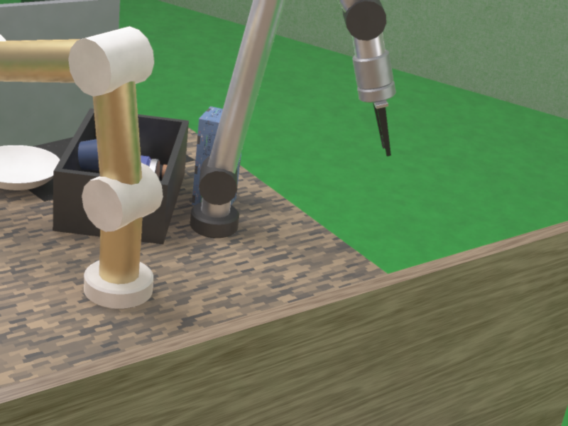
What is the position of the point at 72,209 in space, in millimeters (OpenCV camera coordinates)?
(-376, -6, 1749)

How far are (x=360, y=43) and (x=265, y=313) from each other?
78.7 cm

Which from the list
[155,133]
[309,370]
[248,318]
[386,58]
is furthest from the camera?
[155,133]

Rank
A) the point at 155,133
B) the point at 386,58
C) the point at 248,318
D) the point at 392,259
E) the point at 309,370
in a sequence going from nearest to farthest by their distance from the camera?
the point at 248,318, the point at 309,370, the point at 386,58, the point at 155,133, the point at 392,259

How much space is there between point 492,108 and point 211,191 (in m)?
3.11

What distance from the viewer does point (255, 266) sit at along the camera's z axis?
1746 mm

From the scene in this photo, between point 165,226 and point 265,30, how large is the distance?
392 millimetres

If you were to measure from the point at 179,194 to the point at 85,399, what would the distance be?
3.499 ft

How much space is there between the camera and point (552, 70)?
4600mm

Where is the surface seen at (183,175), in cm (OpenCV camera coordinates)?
(-20.6, -7.6, 201.7)

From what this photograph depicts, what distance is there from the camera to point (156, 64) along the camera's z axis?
182.90 inches

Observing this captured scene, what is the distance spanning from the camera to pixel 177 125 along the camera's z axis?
1.98 meters

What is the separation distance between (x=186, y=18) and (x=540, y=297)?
428.6cm

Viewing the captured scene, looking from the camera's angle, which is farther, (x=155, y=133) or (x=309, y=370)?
(x=155, y=133)

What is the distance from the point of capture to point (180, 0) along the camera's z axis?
5.50 m

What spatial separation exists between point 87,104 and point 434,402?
4.988 feet

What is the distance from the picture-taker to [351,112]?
4390mm

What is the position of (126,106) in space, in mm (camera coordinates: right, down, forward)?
(-234, -157, 1460)

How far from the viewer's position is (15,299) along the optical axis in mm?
1568

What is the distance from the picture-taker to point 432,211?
360.9 cm

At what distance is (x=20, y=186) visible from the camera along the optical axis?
6.063 feet

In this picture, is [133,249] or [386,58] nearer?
[133,249]
